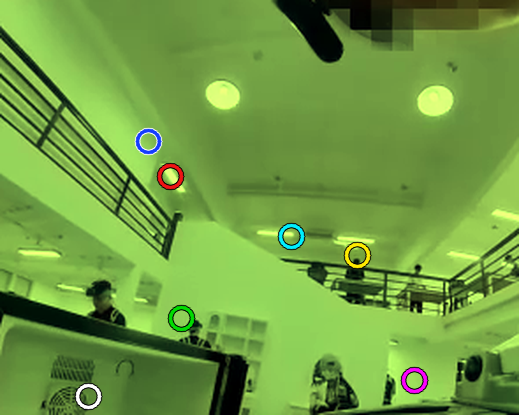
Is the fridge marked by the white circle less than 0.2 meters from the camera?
no
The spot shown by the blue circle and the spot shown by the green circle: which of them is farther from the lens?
the spot shown by the blue circle
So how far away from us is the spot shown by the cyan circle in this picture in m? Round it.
6.7 meters
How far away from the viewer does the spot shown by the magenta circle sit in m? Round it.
4.4 meters
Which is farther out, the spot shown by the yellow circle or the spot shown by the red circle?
the spot shown by the yellow circle
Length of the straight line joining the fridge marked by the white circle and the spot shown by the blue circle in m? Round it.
4.6 meters
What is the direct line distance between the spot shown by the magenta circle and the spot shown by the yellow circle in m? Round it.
3.1 meters
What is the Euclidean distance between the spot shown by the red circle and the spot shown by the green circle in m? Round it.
2.8 meters
